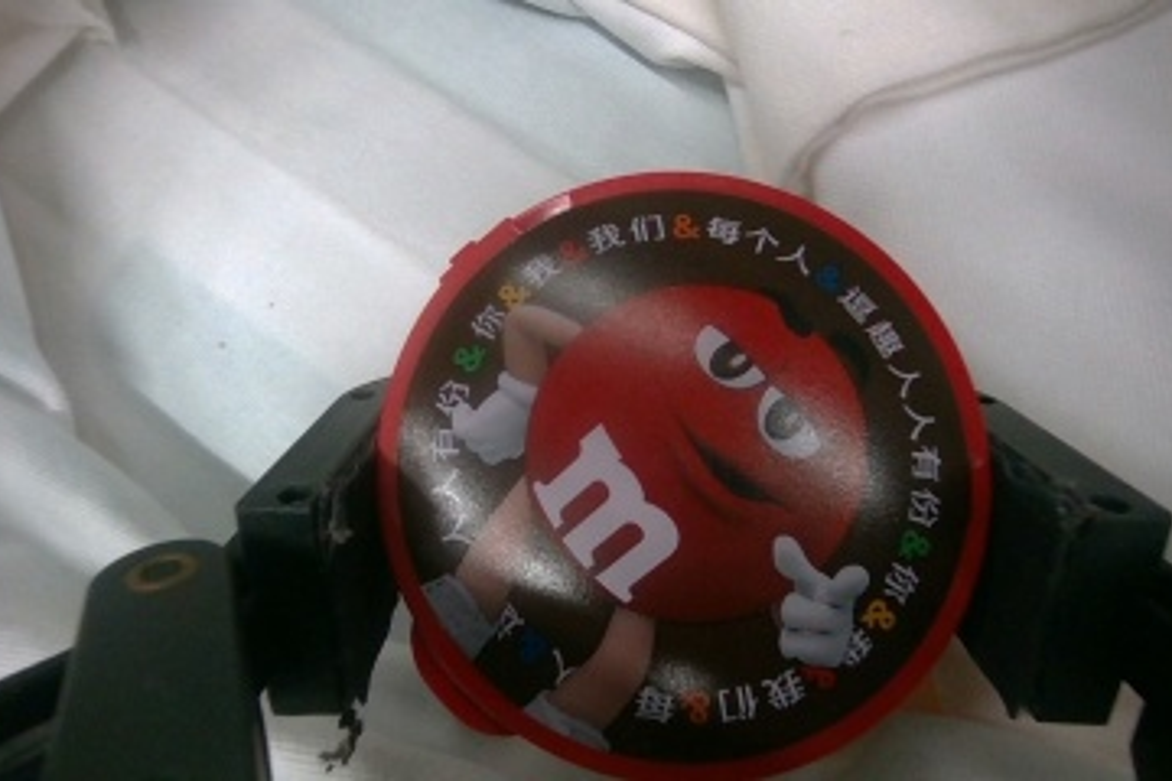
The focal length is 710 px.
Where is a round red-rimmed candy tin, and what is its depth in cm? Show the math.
Position in the image: (682, 473)
Opposite edges: (382, 475), (988, 475)
Apparent size = 988 - 382 = 606 px
True size ~ 6.5 cm
Depth = focal length * true size / apparent size = 710 * 6.5 / 606 = 7.6 cm
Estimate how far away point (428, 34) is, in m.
0.170
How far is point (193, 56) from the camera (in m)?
0.167
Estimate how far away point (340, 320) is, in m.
0.155
